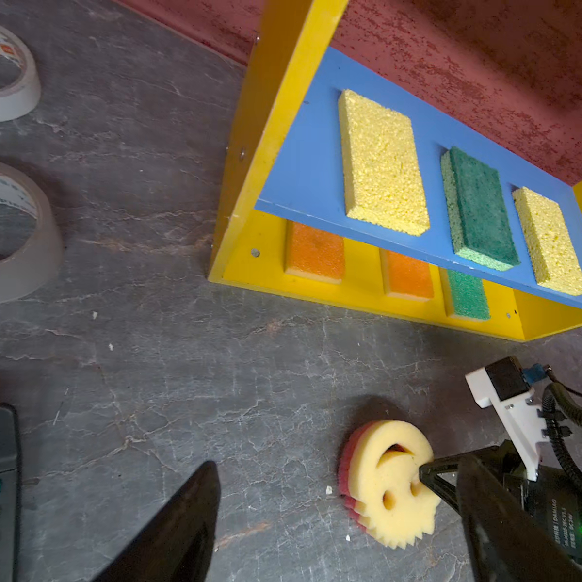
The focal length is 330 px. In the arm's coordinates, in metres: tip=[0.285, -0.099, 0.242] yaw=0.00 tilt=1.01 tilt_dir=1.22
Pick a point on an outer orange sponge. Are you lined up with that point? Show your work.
Outer orange sponge: at (315, 253)
Spot straight below the gripper: (203, 467)
Offset right in the image ≈ 0.081 m
Offset up in the image ≈ 0.202 m
Image right, in the arm's axes = (cos(yaw), sin(yaw)) = (cos(0.00), sin(0.00)) = (1.000, 0.000)
Image up, in the arm's axes = (-sin(yaw), cos(yaw)) = (0.000, 1.000)
Move = offset right * image right + offset up * image up = 0.081 * (1.000, 0.000) + 0.202 * (0.000, 1.000) = (0.081, 0.202) m
New position = tip + move = (0.285, -0.099) + (0.081, 0.202) = (0.366, 0.103) m
Length of the move = sqrt(0.081^2 + 0.202^2) = 0.218 m
Lined up (within 0.02 m)? 0.218 >= 0.02, so no
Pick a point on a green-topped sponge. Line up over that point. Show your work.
Green-topped sponge: at (479, 225)
Spot straight below the gripper: (203, 467)
Offset right in the image ≈ 0.194 m
Offset up in the image ≈ 0.194 m
Image right, in the arm's axes = (cos(yaw), sin(yaw)) = (cos(0.00), sin(0.00)) = (1.000, 0.000)
Image up, in the arm's axes = (-sin(yaw), cos(yaw)) = (0.000, 1.000)
Move = offset right * image right + offset up * image up = 0.194 * (1.000, 0.000) + 0.194 * (0.000, 1.000) = (0.194, 0.194) m
New position = tip + move = (0.285, -0.099) + (0.194, 0.194) = (0.479, 0.095) m
Length of the move = sqrt(0.194^2 + 0.194^2) = 0.274 m
Lined up to begin with (within 0.02 m)? 0.274 >= 0.02, so no
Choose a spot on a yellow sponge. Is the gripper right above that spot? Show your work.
Yellow sponge: at (386, 199)
Spot straight below the gripper: (203, 467)
Offset right in the image ≈ 0.086 m
Offset up in the image ≈ 0.184 m
Image right, in the arm's axes = (cos(yaw), sin(yaw)) = (cos(0.00), sin(0.00)) = (1.000, 0.000)
Image up, in the arm's axes = (-sin(yaw), cos(yaw)) = (0.000, 1.000)
Move = offset right * image right + offset up * image up = 0.086 * (1.000, 0.000) + 0.184 * (0.000, 1.000) = (0.086, 0.184) m
New position = tip + move = (0.285, -0.099) + (0.086, 0.184) = (0.371, 0.085) m
Length of the move = sqrt(0.086^2 + 0.184^2) = 0.203 m
Lined up (within 0.02 m)? 0.203 >= 0.02, so no
